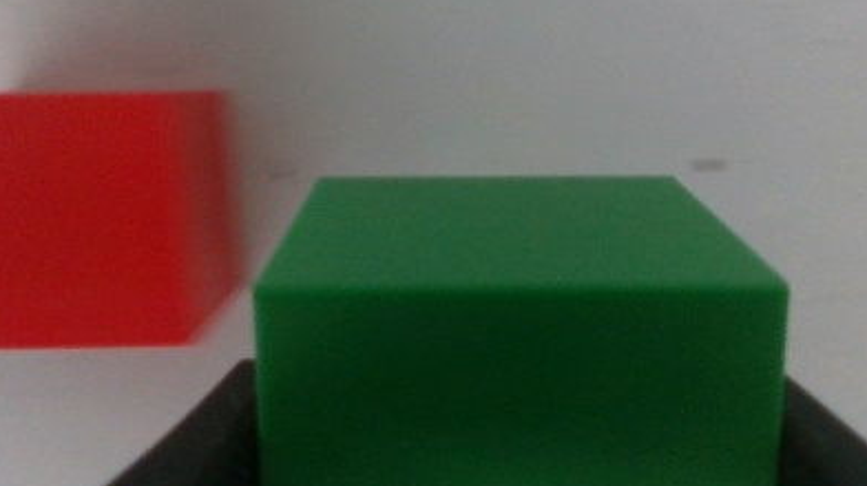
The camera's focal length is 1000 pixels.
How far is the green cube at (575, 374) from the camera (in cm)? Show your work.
Real span ≈ 5.6 cm
Edges: (257, 374), (781, 374)
Span in the image = 781 - 257 = 524 px
Depth = focal length · real span / span in the image = 1000 · 5.6 / 524 = 10.7 cm
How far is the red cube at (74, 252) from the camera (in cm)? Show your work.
Real span ≈ 4.6 cm
Edges: (70, 94), (77, 346)
Span in the image = √((77 - 70)² + (346 - 94)²) = 252 px
Depth = focal length · real span / span in the image = 1000 · 4.6 / 252 = 18.3 cm
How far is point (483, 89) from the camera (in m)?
0.240
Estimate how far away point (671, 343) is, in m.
0.109
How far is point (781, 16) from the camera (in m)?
0.239
